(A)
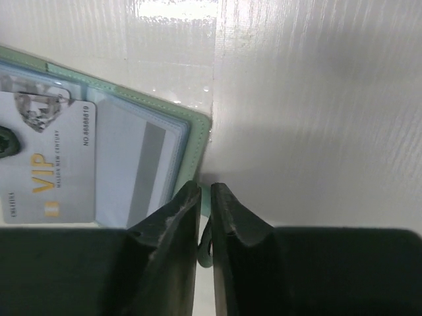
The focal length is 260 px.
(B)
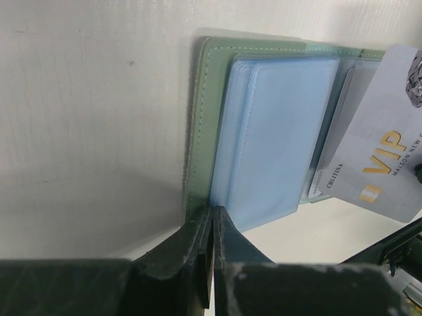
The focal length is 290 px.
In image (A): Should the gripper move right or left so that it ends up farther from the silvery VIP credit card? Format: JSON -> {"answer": "right"}
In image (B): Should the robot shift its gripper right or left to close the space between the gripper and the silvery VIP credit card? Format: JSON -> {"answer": "right"}
